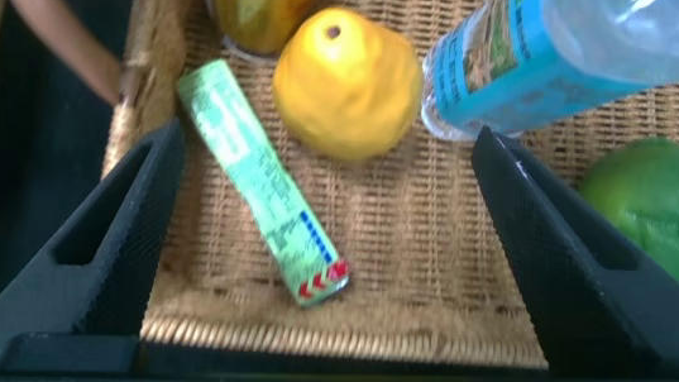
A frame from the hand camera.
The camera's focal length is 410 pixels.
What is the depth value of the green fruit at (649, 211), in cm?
The depth is 18.4 cm.
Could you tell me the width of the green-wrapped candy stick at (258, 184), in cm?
Something like 2.4 cm.
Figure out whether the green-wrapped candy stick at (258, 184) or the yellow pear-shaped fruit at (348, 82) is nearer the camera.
The yellow pear-shaped fruit is the nearer one.
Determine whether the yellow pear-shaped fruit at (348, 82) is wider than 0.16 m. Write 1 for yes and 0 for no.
0
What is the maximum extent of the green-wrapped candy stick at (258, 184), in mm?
around 131 mm
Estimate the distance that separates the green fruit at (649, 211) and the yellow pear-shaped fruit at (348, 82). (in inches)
Looks like 5.9 in.
